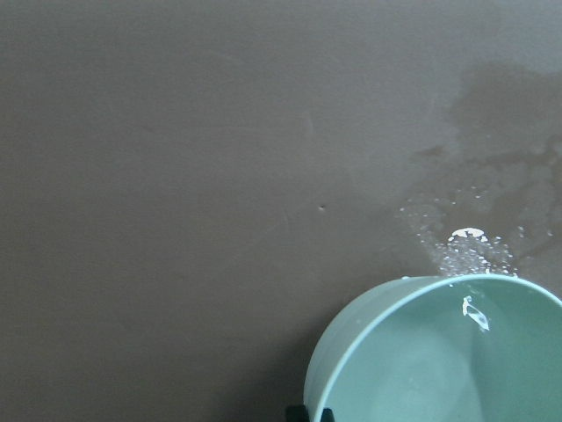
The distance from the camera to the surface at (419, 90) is 17.8 centimetres.
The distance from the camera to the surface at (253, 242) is 17.7 centimetres.
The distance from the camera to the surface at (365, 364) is 18.7 centimetres.
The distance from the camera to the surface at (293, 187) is 17.6 centimetres.
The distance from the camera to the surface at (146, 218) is 16.8 centimetres.
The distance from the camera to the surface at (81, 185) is 16.1 centimetres.
